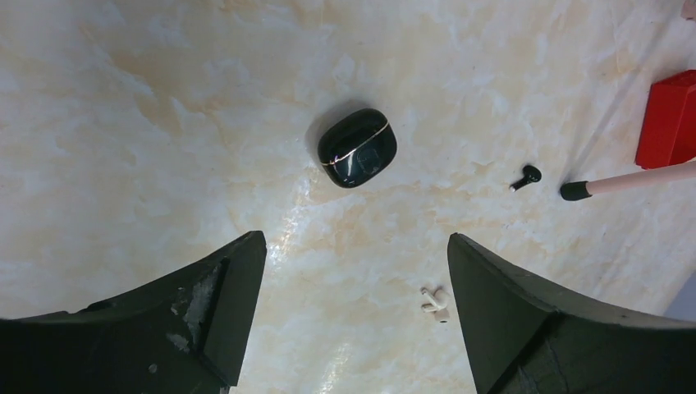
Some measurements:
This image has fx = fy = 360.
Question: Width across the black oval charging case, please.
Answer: 0.05 m

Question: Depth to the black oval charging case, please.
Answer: 0.23 m

